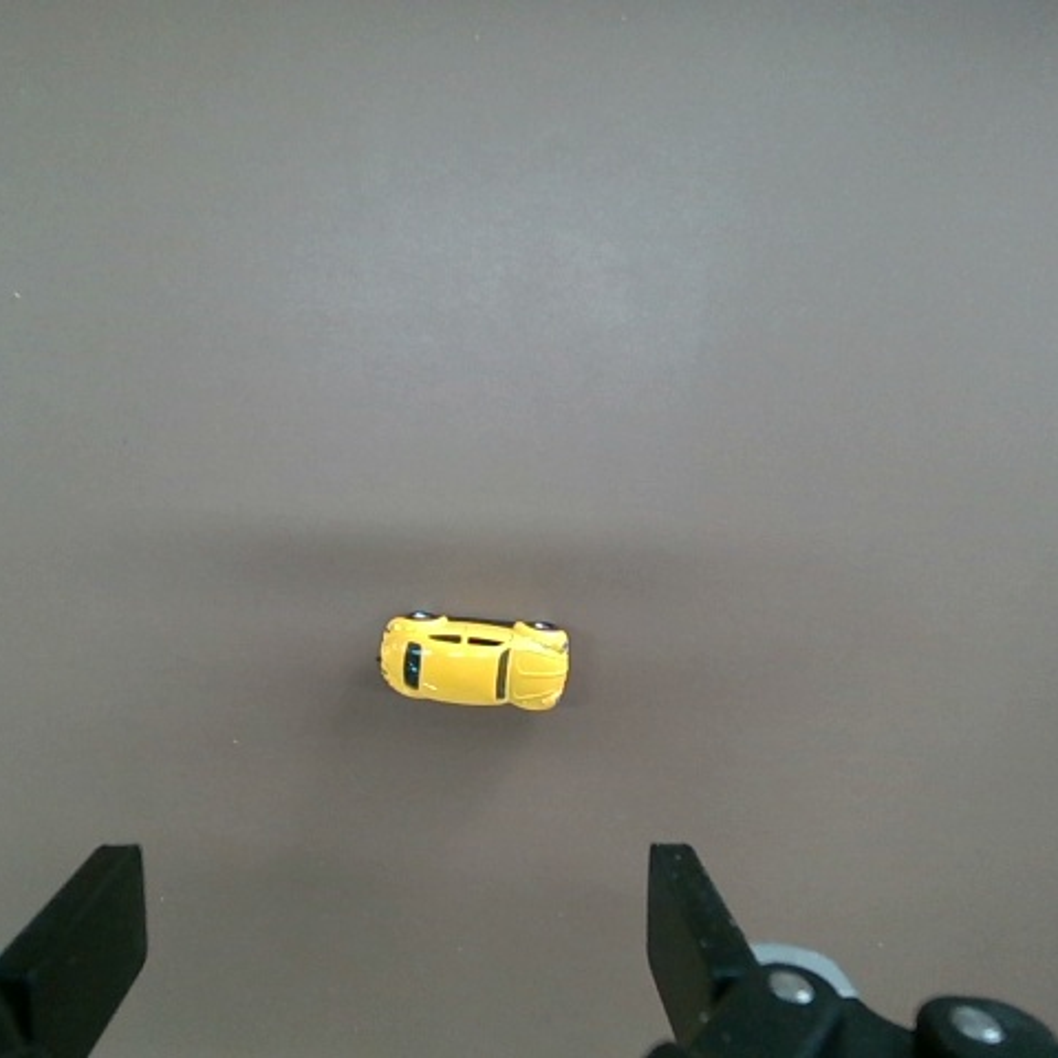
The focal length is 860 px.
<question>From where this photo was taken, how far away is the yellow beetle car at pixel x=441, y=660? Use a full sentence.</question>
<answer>Looking through the camera, the yellow beetle car at pixel x=441, y=660 is about 46.1 cm away.</answer>
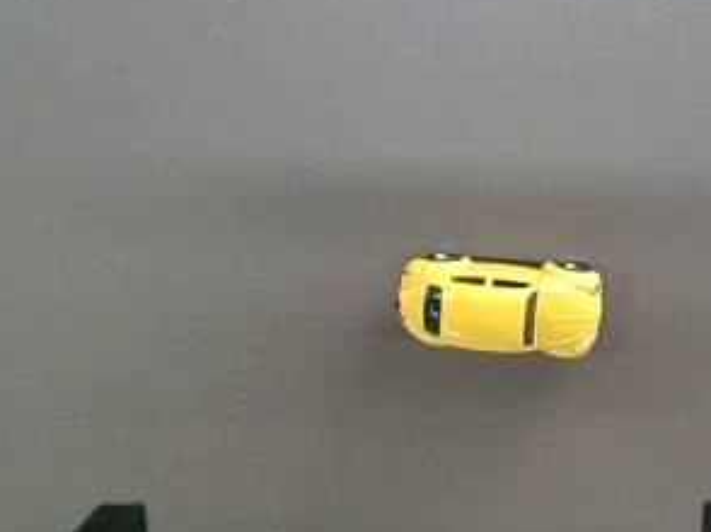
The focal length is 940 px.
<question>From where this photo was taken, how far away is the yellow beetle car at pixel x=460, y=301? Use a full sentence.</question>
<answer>Looking through the camera, the yellow beetle car at pixel x=460, y=301 is about 46.8 cm away.</answer>
